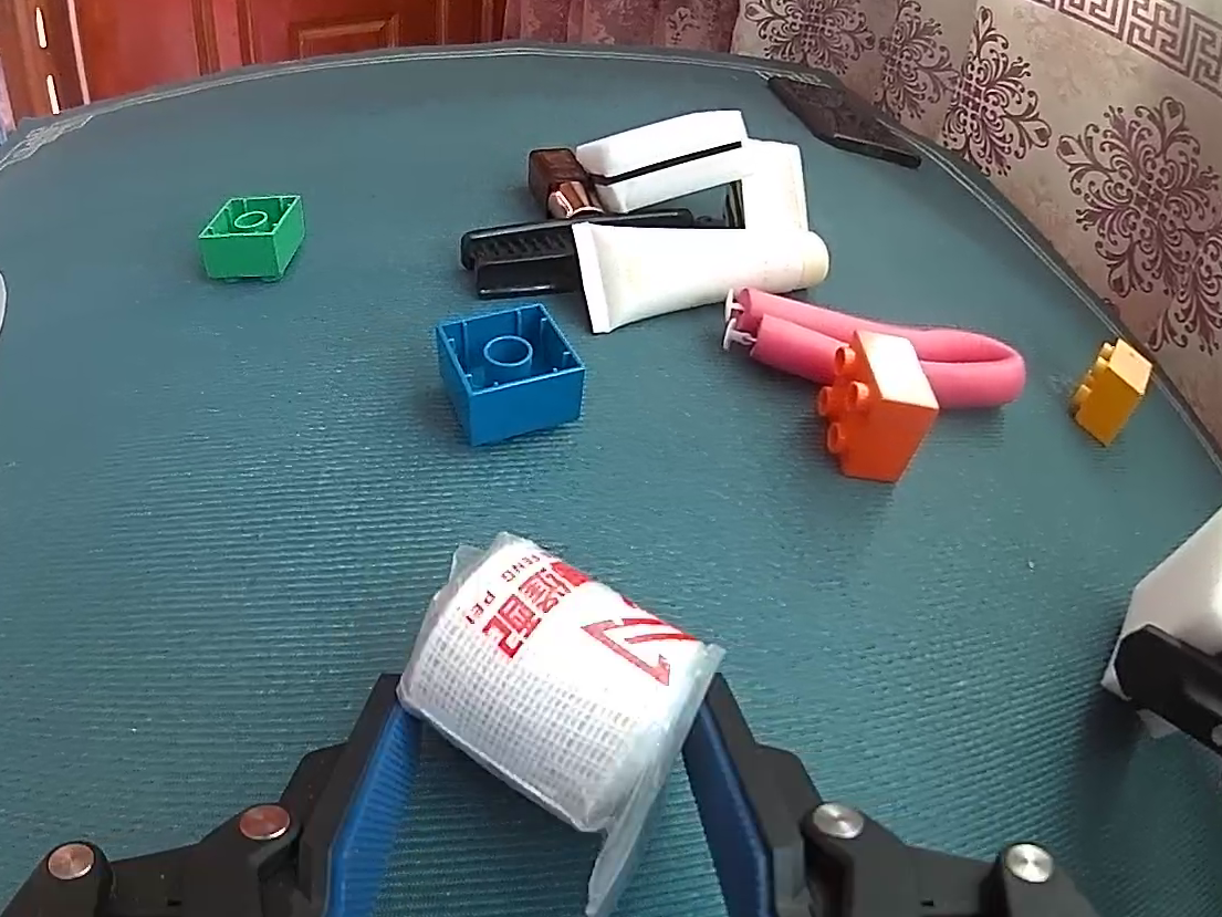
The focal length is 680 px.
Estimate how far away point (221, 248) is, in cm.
21.3
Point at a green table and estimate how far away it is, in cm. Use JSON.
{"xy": [176, 559], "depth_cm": 15.4}
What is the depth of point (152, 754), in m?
0.123
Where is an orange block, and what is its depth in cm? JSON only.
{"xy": [880, 415], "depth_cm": 16.7}
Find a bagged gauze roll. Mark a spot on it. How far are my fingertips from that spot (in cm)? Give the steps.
Where the fingertips would meet: at (548, 694), depth ~ 13.1 cm
Bagged gauze roll: at (557, 686), depth ~ 9.6 cm
Ahead = object depth - fingertip depth = 9.6 - 13.1 = -3.5 cm
Right of the fingertips ~ 0.1 cm
Down from the fingertips ~ -1.0 cm
Distance = sqrt(ahead**2 + right**2 + down**2) = sqrt((-3.5)**2 + 0.1**2 + (-1.0)**2) = 3.6 cm
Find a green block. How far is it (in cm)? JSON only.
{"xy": [253, 238], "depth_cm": 21.1}
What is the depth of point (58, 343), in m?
0.206
